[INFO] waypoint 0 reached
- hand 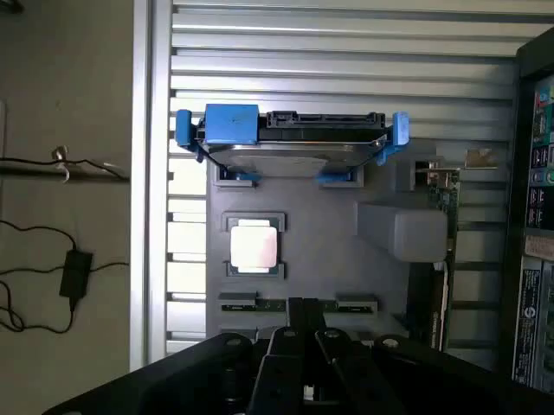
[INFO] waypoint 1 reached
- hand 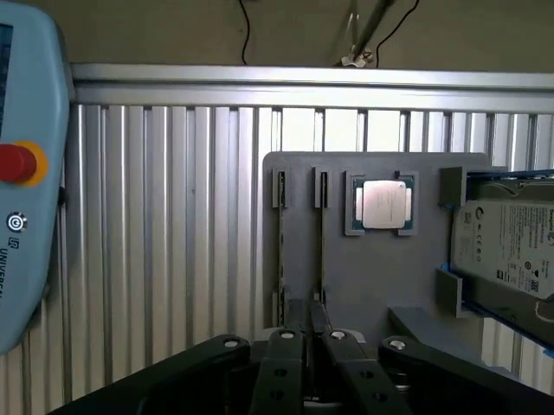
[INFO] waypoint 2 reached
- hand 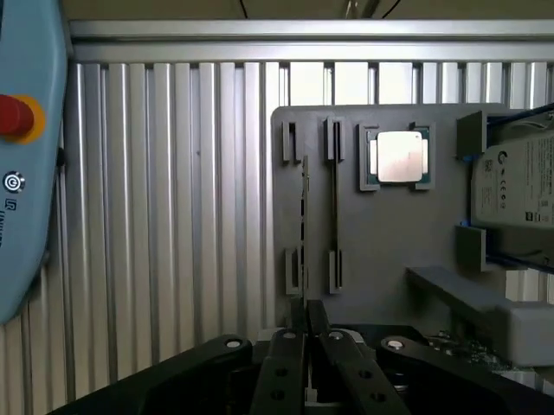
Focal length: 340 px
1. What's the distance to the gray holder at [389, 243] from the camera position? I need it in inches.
Estimated at 11.9 in.
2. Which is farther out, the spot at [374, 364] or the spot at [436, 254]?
The spot at [436, 254] is further away.
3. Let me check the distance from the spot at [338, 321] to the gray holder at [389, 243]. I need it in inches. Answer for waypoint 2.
Roughly 3.3 in in a straight line.
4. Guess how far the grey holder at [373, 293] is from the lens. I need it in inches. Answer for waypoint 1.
Approximately 12.5 in.
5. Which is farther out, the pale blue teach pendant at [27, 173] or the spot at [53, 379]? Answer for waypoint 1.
The spot at [53, 379] lies farther out.
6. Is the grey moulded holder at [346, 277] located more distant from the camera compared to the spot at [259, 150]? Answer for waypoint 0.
yes
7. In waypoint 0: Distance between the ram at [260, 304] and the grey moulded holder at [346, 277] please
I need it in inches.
Estimated: 3.4 in.
